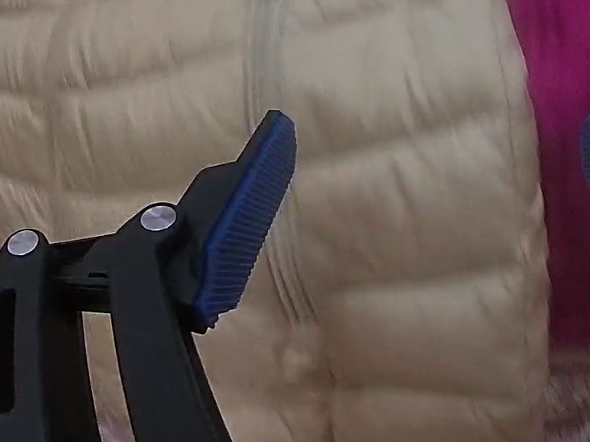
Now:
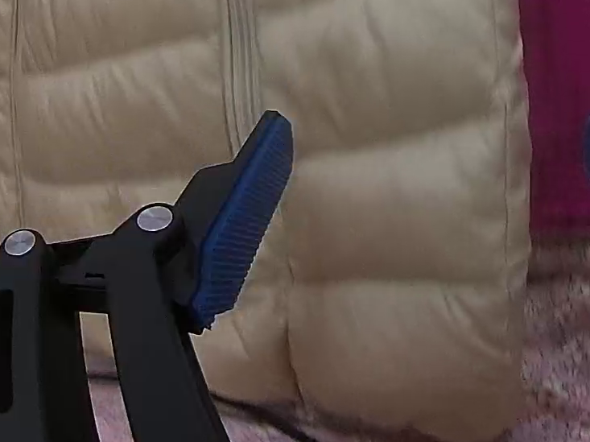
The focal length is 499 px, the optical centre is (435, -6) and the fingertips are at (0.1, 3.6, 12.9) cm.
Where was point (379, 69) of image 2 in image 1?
[409, 226]
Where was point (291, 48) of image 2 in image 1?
[325, 200]
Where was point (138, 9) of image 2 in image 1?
[171, 151]
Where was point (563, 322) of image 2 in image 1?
[580, 405]
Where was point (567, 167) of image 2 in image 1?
[582, 288]
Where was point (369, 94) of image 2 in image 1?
[400, 245]
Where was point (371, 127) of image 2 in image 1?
[402, 270]
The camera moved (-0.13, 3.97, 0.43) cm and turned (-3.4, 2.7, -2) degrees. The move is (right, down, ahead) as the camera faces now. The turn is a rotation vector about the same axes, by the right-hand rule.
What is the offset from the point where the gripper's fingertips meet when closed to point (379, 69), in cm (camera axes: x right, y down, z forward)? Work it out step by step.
Same point in image 1: (409, 226)
Lens distortion: too large to triangulate
Depth ≈ 13.8 cm
Right of the camera = (x - centre x) × depth / focal length = (379 - 435) × 13.8 / 499 = -1.5 cm
Down from the camera = (y - centre y) × depth / focal length = (69 - (-6)) × 13.8 / 499 = 2.1 cm
Offset = (right, down, depth) - fingertips = (-1.5, 2.1, 13.8) - (0.1, 3.6, 12.9) = (-1.6, -1.5, 0.9) cm
Would the fingertips close on that exact spot? maybe
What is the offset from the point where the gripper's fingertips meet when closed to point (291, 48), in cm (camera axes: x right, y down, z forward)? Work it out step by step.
Same point in image 1: (325, 200)
Lens distortion: too large to triangulate
Depth ≈ 14.6 cm
Right of the camera = (x - centre x) × depth / focal length = (291 - 435) × 14.6 / 499 = -4.2 cm
Down from the camera = (y - centre y) × depth / focal length = (48 - (-6)) × 14.6 / 499 = 1.6 cm
Offset = (right, down, depth) - fingertips = (-4.2, 1.6, 14.6) - (0.1, 3.6, 12.9) = (-4.3, -2.0, 1.7) cm
Would the fingertips close on that exact spot? no
